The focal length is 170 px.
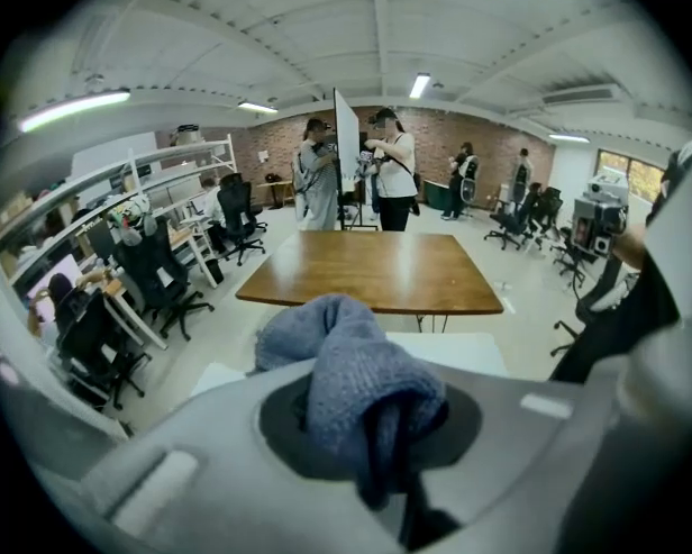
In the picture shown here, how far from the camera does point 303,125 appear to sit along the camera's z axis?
10.760 feet

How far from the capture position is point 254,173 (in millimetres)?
4186

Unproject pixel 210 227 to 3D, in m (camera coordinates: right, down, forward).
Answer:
(-1.890, -0.673, 1.971)

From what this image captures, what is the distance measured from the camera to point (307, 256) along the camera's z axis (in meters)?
0.781

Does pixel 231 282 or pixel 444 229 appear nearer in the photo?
pixel 231 282

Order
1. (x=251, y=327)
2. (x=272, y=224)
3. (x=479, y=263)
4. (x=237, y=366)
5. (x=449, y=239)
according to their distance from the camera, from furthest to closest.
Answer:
(x=272, y=224), (x=479, y=263), (x=251, y=327), (x=237, y=366), (x=449, y=239)

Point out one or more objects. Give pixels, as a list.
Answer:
- bunched blue-grey knit cloth [347, 374]

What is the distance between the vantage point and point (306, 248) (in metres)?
0.848

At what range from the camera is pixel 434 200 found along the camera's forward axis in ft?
11.350

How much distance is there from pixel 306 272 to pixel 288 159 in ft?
15.151

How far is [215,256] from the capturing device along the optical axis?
2.140 metres

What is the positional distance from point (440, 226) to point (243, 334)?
3230 millimetres

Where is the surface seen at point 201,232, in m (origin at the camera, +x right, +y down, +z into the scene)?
(-1.951, -0.590, 1.869)

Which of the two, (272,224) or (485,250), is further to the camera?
(272,224)

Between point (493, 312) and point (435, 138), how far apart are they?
4.417 meters

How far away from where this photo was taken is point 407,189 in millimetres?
1311

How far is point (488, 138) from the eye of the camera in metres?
2.538

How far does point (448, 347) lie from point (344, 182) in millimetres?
1384
